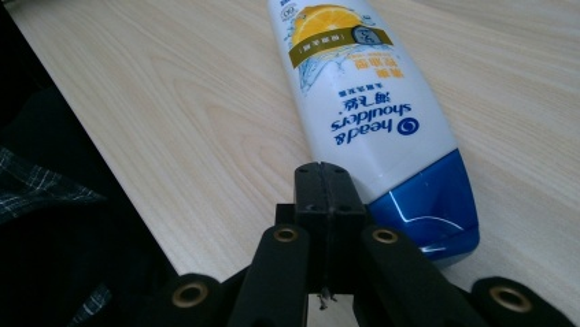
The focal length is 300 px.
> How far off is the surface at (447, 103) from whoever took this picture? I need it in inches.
From where the picture was taken, the surface at (447, 103) is about 6.0 in away.
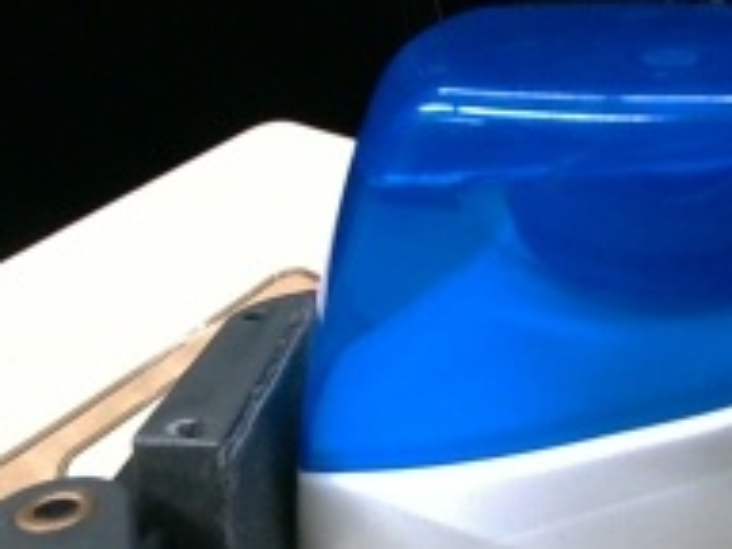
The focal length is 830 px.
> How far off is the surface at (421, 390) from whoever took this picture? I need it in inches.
From where the picture was taken, the surface at (421, 390) is about 2.8 in away.
